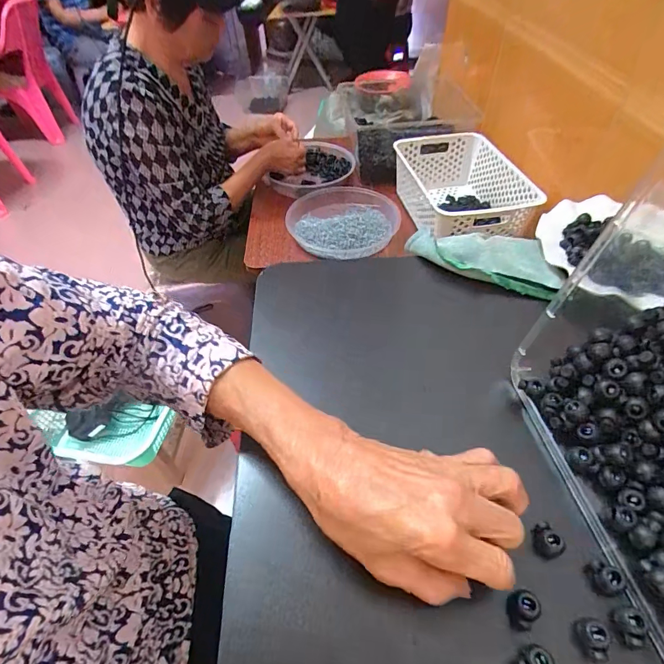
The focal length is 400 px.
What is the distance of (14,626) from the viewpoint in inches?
7.53

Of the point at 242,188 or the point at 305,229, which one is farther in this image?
the point at 242,188

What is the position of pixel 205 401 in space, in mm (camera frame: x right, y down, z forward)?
(-93, 51, 290)

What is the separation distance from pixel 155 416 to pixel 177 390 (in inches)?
29.06

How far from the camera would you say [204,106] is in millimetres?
947

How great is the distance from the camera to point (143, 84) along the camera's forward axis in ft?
2.52

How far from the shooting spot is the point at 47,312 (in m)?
0.24

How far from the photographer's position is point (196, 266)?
1.13 meters

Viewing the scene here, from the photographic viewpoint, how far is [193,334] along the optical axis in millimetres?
309

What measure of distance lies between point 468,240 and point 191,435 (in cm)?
90.2

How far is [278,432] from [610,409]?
234mm

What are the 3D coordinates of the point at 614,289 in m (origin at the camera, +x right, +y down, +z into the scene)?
(0.280, -0.042, 0.394)

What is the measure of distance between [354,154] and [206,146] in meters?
0.41

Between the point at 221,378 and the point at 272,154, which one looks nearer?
the point at 221,378

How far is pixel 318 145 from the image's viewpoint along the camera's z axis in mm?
1136

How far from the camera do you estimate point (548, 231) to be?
449 mm

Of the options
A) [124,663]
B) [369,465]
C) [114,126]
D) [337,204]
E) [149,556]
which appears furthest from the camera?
[337,204]

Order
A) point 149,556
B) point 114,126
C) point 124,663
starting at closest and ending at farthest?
point 124,663, point 149,556, point 114,126

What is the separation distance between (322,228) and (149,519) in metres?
0.65

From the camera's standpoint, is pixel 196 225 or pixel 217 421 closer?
pixel 217 421

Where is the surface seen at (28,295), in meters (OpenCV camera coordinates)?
(-0.179, -0.022, 0.235)

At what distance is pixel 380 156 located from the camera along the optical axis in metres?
1.00

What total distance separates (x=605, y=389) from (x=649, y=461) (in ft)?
0.17
